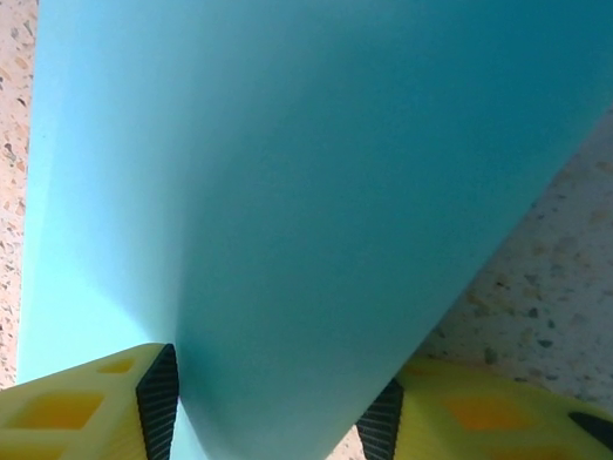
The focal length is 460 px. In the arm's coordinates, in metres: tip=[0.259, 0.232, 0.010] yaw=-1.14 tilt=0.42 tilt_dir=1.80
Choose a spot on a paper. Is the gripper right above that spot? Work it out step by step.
Paper: pixel (295, 143)
Where the gripper would land: (268, 365)
Error right in the image ≈ 0.006 m
Error up in the image ≈ 0.046 m
Image right, in the arm's axes = (cos(yaw), sin(yaw)) = (cos(-1.14), sin(-1.14)) = (0.418, -0.909)
Image up, in the arm's axes = (-sin(yaw), cos(yaw)) = (0.909, 0.418)
Move = error right × image right + error up × image up = 0.006 × (0.418, -0.909) + 0.046 × (0.909, 0.418) = (0.044, 0.014) m
New position = tip + move = (0.259, 0.232) + (0.044, 0.014) = (0.303, 0.246) m
Length of the move = √(0.044² + 0.014²) = 0.046 m
Lined up (within 0.02 m)? 0.046 ≥ 0.02, so no
